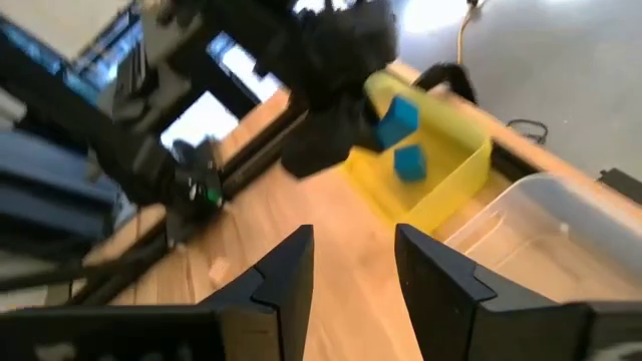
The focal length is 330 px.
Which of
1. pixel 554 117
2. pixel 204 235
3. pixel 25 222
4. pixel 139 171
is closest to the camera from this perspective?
pixel 139 171

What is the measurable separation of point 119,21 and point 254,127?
2.605 m

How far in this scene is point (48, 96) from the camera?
14.06 inches

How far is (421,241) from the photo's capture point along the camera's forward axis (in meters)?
0.090

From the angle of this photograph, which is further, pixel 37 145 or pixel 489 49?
pixel 37 145

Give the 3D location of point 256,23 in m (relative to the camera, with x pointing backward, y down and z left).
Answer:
(-0.260, -0.127, 0.057)

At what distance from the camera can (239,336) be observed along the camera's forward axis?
42 millimetres

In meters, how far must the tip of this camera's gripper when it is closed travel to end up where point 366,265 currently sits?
0.257

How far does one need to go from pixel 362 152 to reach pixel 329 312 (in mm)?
210

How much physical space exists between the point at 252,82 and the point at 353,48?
27.55 inches

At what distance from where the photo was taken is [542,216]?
289mm

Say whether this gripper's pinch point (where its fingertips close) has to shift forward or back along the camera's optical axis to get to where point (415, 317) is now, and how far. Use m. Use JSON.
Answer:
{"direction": "back", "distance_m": 0.022}

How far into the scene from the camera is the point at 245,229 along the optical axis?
486 millimetres

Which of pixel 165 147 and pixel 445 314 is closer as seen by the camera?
pixel 445 314

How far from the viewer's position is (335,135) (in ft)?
0.885

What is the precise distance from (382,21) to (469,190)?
18.2 centimetres

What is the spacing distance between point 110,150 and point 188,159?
179 mm

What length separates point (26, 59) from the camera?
343 mm

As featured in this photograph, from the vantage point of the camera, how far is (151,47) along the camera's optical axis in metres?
0.784

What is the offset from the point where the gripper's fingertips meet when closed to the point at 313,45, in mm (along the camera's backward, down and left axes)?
(-155, -129, 22)

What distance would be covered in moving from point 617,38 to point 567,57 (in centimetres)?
16.6

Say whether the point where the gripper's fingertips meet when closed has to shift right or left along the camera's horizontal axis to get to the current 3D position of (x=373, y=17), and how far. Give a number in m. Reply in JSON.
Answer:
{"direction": "right", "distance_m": 0.026}

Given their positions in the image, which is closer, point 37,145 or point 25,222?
point 25,222

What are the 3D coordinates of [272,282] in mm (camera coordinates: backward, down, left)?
(-67, 21, 11)

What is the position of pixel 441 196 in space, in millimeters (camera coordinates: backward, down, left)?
(-311, 14, -110)

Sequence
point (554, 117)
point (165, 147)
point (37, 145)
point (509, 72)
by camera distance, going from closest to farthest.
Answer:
1. point (165, 147)
2. point (554, 117)
3. point (509, 72)
4. point (37, 145)

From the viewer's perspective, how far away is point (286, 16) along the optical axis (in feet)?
0.871
